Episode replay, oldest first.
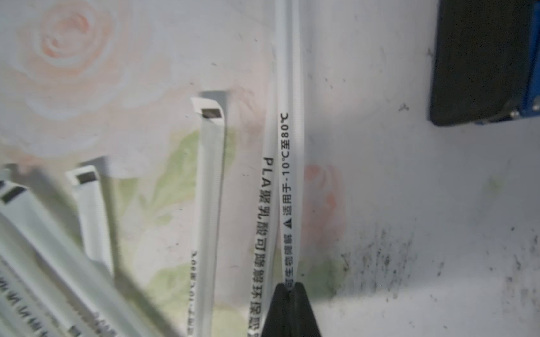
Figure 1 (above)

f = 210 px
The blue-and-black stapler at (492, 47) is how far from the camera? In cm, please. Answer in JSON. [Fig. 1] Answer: {"answer_cm": 8.8}
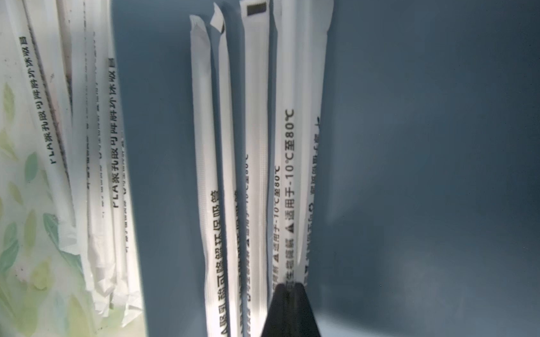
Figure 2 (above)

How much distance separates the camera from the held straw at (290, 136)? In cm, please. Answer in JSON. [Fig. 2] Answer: {"answer_cm": 9.7}
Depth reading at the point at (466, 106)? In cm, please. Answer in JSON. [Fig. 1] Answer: {"answer_cm": 9.4}
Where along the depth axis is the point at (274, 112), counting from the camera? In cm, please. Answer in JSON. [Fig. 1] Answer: {"answer_cm": 11.5}
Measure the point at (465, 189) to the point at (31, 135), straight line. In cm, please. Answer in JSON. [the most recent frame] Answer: {"answer_cm": 29.2}
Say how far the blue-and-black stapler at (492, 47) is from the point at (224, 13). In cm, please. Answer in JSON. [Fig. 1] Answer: {"answer_cm": 12.8}
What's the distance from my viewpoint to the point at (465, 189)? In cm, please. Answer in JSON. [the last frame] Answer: {"answer_cm": 8.3}
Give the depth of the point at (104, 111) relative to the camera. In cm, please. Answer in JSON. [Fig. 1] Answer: {"answer_cm": 12.0}
